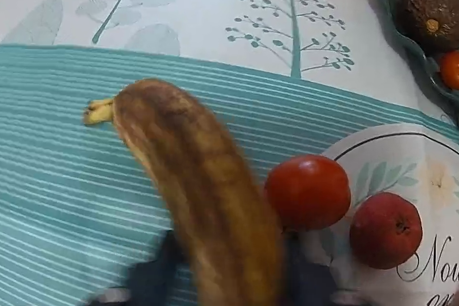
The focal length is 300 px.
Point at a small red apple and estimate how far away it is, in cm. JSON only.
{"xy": [386, 229], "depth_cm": 10.9}
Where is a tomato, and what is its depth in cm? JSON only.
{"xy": [307, 189], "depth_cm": 11.2}
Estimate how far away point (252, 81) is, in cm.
16.2
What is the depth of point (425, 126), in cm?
16.1
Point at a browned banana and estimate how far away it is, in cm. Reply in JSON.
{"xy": [227, 226], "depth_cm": 8.8}
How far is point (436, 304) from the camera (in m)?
0.121
